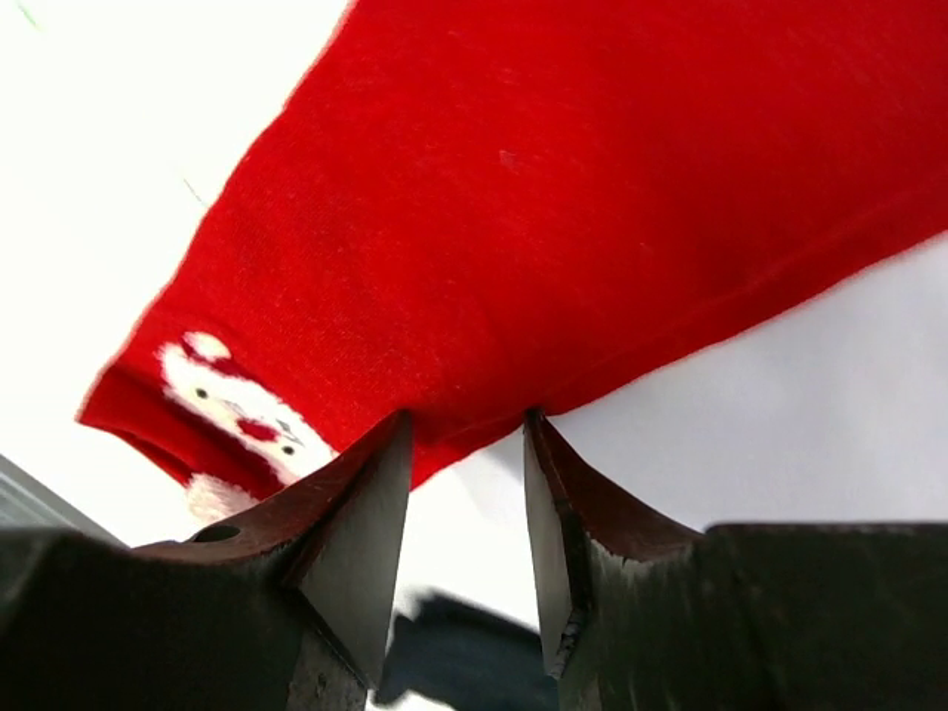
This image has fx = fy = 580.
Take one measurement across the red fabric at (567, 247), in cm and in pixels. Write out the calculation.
True span ≈ 15.0 cm
Endpoints: (191, 247), (908, 247)
Span in the image = 908 - 191 = 717 px
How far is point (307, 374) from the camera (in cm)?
15.4
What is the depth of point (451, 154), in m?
0.11
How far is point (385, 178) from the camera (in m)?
0.11
